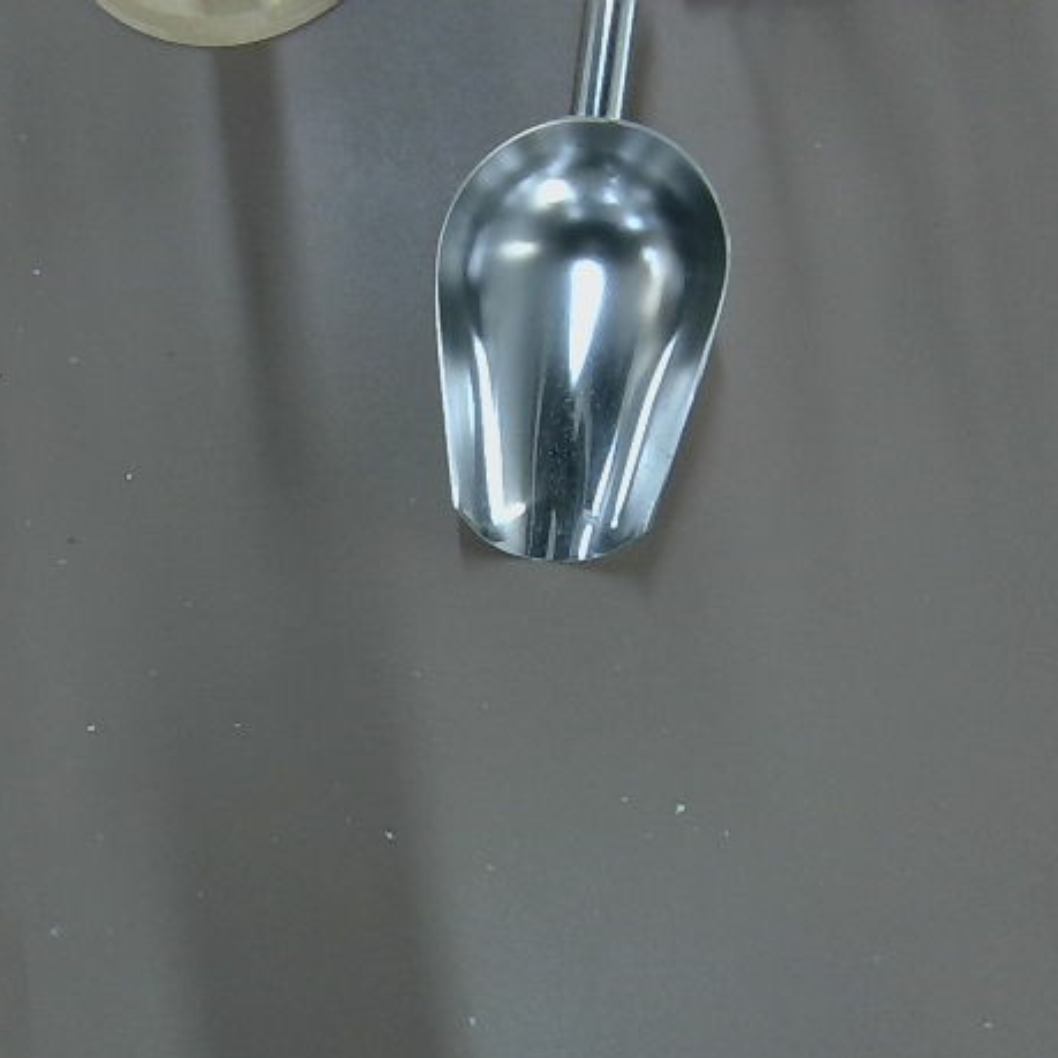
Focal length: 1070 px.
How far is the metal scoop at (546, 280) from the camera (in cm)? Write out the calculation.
Real size ≈ 9.5 cm
Endpoints: (439, 280), (724, 280)
Apparent size = 724 − 439 = 285 px
Distance from the camera = focal length × real size / apparent size = 1070 × 9.5 / 285 = 35.7 cm
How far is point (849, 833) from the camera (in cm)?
36.4
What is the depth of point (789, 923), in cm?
36.3
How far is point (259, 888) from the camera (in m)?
0.385
